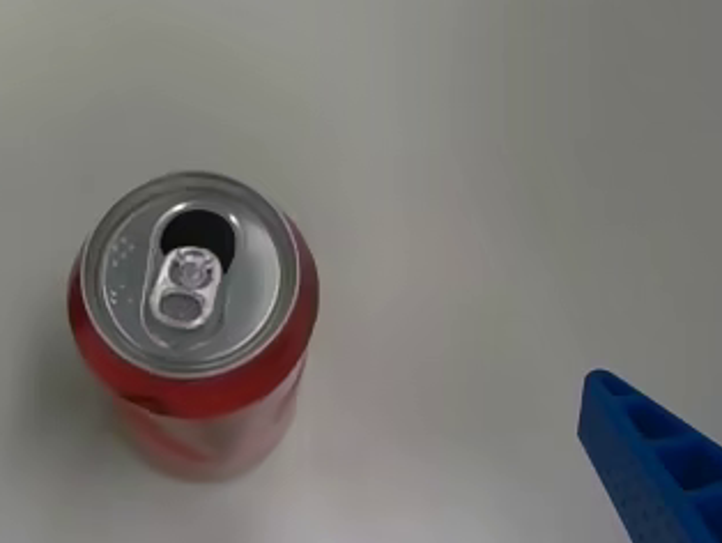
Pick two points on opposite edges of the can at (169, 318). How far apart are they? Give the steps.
True size ≈ 6.1 cm
Edges: (71, 295), (303, 350)
Size in the image = √((303 − 71)² + (350 − 295)²) = 238 px
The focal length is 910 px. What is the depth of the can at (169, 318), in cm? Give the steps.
Depth = focal length × true size / size in the image = 910 × 6.1 / 238 = 23.3 cm
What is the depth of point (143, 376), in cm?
21.7
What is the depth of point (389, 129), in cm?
39.1
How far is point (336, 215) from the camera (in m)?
0.370
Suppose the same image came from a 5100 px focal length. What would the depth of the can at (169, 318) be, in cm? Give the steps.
Depth = focal length × true size / size in the image = 5100 × 6.1 / 238 = 130.7 cm
